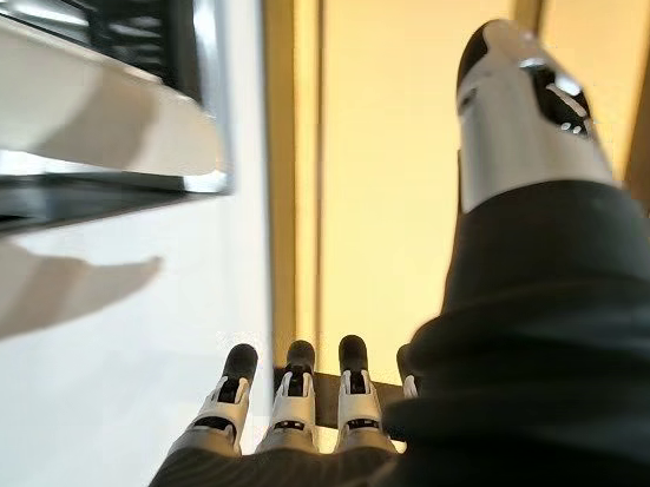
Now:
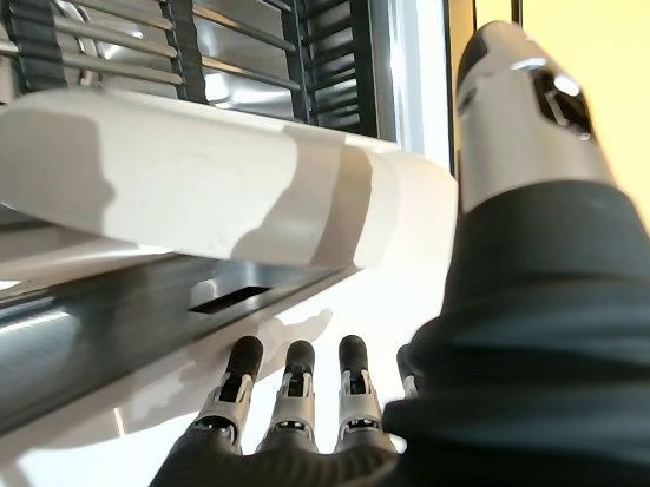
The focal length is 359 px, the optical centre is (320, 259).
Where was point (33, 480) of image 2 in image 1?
out of view
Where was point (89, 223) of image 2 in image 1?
out of view
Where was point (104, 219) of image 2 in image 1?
out of view
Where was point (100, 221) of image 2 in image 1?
out of view
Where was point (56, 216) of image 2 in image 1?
out of view
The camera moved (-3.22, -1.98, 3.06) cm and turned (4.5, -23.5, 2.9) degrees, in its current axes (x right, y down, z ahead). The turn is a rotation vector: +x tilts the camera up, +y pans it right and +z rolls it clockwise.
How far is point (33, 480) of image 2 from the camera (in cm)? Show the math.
In image 1: out of view, so can't triangulate
Depth ≈ 9.3 cm
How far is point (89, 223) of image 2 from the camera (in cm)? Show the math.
In image 1: out of view, so can't triangulate
Depth ≈ 8.3 cm
